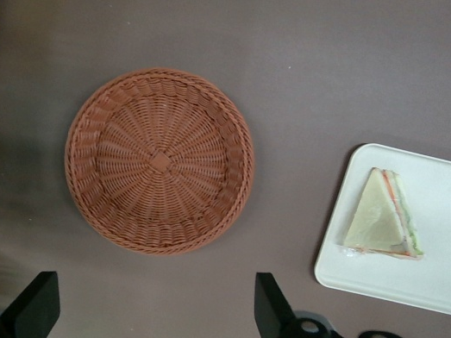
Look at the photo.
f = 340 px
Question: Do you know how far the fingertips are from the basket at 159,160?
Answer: 40.3cm.

